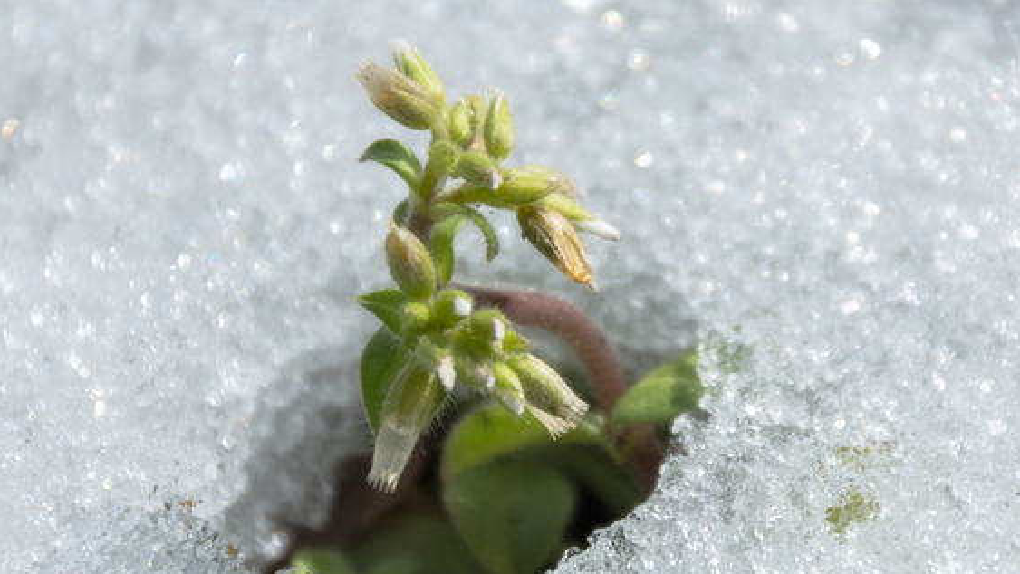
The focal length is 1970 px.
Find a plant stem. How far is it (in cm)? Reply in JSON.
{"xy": [589, 357], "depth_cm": 12.8}
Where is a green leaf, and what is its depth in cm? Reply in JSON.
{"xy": [542, 449], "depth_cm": 13.6}
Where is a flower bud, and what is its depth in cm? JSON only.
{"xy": [403, 424], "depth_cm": 11.3}
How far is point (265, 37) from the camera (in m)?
0.14
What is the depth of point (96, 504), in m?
0.12
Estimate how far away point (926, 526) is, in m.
0.12
